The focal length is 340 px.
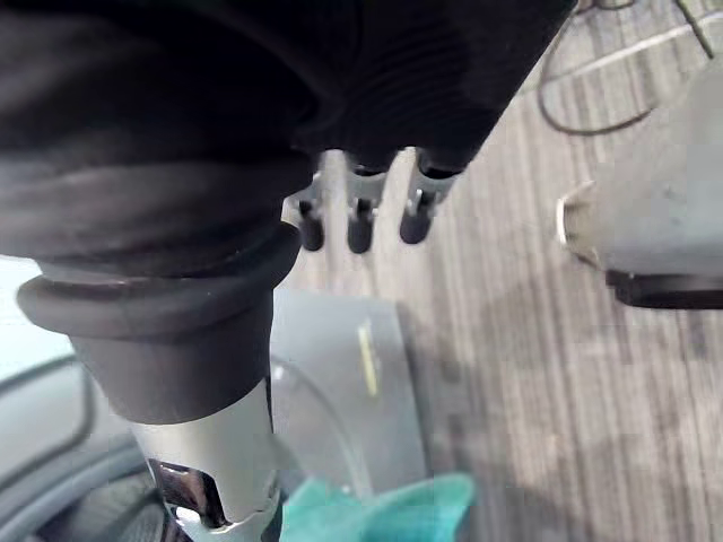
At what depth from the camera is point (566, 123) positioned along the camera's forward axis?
50.8cm

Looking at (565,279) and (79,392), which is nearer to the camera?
(79,392)

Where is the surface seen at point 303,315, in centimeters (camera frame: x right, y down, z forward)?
(-5.8, 3.7, 40.6)

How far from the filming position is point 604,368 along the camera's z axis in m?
0.47

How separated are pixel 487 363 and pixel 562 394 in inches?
4.39

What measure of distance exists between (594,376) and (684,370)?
0.319ft

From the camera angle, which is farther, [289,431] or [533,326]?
[533,326]

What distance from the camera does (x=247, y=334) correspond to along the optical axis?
0.241 ft

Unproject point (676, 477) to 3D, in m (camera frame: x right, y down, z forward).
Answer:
(0.413, 0.246, 0.423)

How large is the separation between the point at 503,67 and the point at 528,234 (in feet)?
1.77

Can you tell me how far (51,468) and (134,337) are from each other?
239 millimetres

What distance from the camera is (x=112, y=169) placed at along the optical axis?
41 millimetres

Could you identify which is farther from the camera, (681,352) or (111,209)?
(681,352)

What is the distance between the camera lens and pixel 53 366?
22.3 cm

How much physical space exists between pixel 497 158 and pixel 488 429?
0.45 meters

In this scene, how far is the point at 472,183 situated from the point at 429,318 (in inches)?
9.93

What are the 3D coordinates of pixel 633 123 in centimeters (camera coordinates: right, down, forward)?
(38.5, -22.0, 46.1)

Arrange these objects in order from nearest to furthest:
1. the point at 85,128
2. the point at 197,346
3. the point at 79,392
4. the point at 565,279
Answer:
the point at 85,128 → the point at 197,346 → the point at 79,392 → the point at 565,279

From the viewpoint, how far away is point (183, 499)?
0.282ft

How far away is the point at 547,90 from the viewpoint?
524mm

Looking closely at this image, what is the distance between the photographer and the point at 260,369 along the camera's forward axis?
0.08 metres

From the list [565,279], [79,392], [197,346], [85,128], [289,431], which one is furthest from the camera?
[565,279]

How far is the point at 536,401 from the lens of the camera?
1.717 ft
